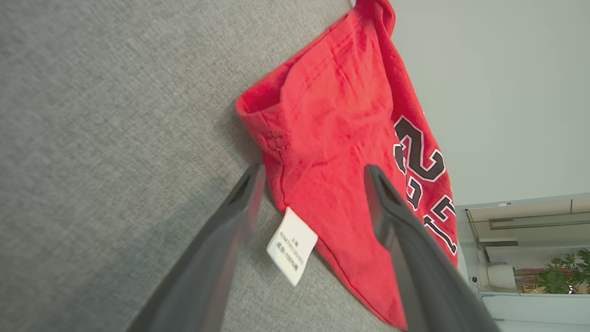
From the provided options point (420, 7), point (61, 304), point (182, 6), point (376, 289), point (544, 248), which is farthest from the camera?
point (544, 248)

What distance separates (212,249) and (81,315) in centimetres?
5.4

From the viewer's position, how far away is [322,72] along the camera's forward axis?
177 millimetres

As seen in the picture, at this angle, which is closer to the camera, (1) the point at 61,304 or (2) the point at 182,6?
(1) the point at 61,304

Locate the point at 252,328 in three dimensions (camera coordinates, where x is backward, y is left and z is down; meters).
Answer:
(-0.125, 0.021, 0.081)

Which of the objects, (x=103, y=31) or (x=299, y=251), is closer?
(x=103, y=31)

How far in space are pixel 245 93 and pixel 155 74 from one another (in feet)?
0.134

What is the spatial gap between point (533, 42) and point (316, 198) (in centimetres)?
66.8

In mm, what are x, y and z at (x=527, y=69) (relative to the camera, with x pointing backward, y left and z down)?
(-526, -531, -221)

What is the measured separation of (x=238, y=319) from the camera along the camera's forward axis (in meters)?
0.120

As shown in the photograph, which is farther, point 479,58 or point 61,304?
point 479,58

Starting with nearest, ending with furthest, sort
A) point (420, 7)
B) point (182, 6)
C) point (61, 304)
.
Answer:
point (61, 304) → point (182, 6) → point (420, 7)

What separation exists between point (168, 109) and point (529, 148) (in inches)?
34.52

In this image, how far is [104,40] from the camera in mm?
87

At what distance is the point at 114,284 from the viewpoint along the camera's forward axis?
87mm

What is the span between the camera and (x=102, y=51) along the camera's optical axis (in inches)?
3.40

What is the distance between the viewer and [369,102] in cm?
22.1

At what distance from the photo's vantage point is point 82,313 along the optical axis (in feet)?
0.267

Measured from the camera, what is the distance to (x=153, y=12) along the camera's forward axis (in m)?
0.100

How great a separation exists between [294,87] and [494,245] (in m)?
4.534

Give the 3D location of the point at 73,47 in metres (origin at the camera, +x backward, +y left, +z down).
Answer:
(-0.080, 0.073, -0.039)

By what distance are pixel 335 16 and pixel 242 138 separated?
172 millimetres

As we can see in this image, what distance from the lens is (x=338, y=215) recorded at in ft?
0.546
